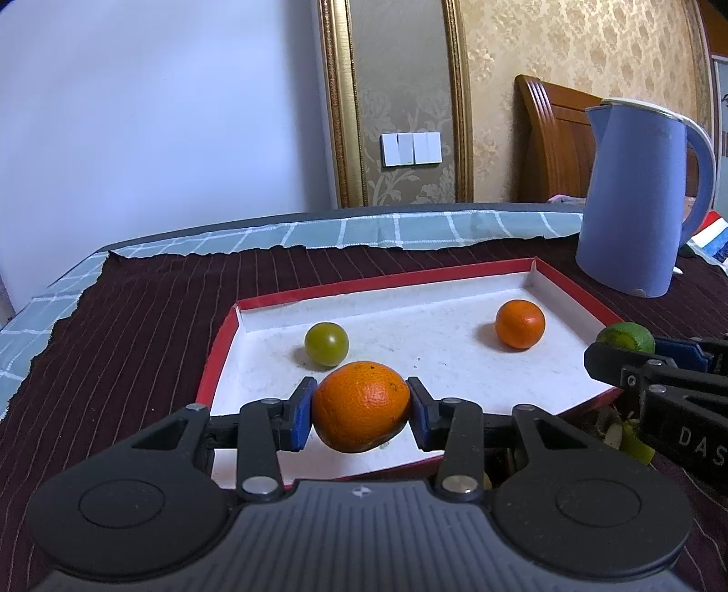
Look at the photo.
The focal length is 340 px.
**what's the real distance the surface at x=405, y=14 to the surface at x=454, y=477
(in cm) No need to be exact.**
100 cm

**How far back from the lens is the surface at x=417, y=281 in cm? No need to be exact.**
32 cm

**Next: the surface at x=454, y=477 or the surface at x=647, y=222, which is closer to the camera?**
the surface at x=454, y=477

